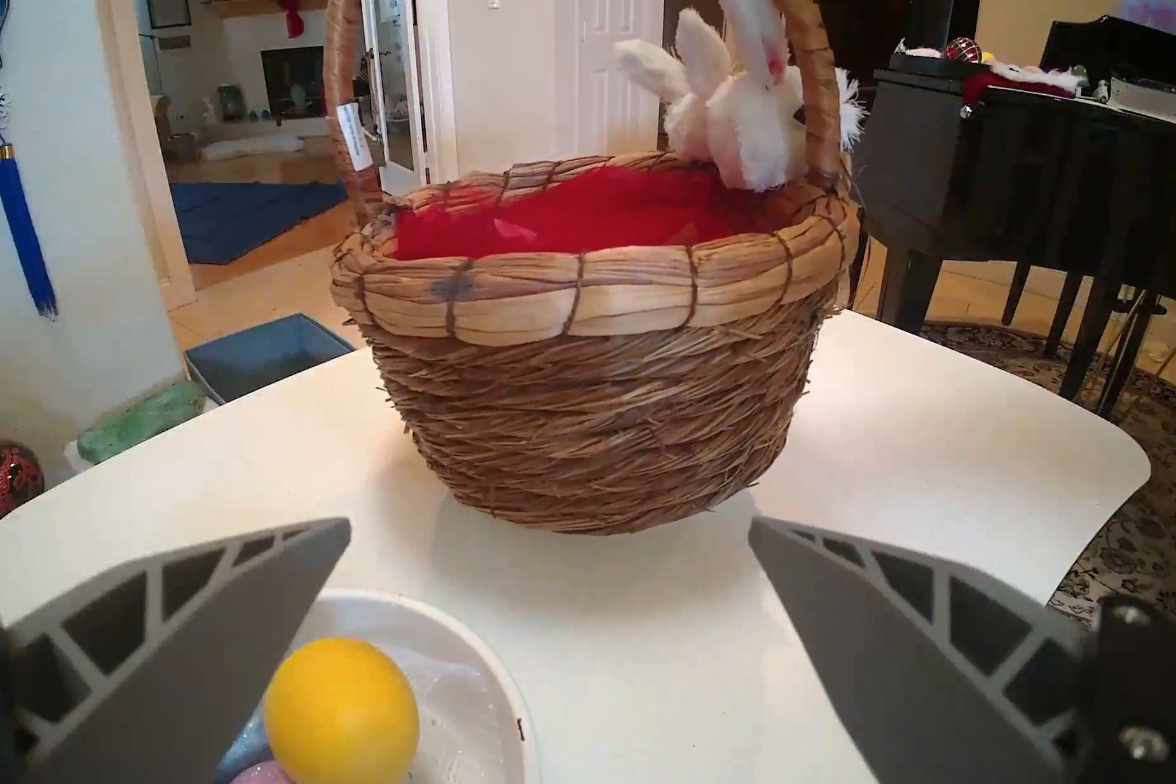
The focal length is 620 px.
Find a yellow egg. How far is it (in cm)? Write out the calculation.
Position in the image: (342, 714)
Endpoints: (267, 733), (416, 707)
Apparent size = √((416 − 267)² + (733 − 707)²) = 151 px
Actual size ≈ 4.0 cm
Distance = focal length × actual size ÷ apparent size = 620 × 4.0 ÷ 151 = 16.4 cm
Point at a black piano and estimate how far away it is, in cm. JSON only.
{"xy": [1082, 188], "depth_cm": 92.6}
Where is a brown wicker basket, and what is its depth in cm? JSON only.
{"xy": [613, 390], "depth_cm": 21.5}
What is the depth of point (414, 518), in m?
0.324
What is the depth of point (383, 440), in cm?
38.6
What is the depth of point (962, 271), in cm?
280.2
